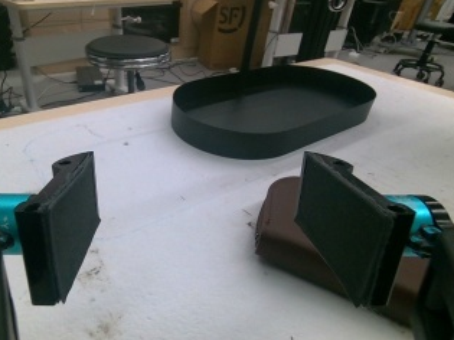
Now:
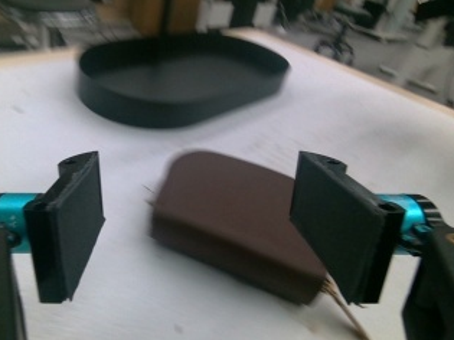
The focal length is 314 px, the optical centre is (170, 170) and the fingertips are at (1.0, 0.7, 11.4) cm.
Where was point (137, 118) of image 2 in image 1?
[229, 150]
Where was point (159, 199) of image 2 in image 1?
[258, 221]
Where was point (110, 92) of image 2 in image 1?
[202, 125]
